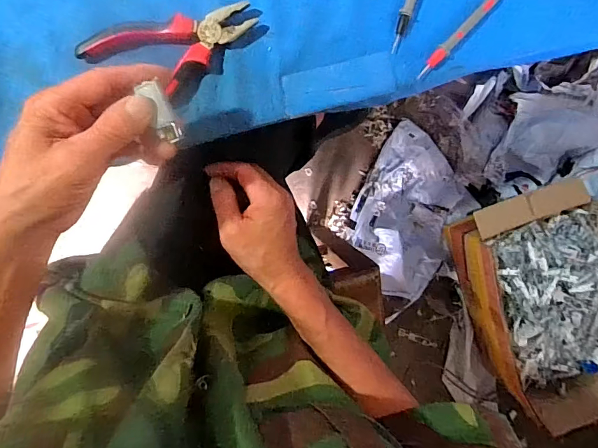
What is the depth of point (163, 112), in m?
0.308
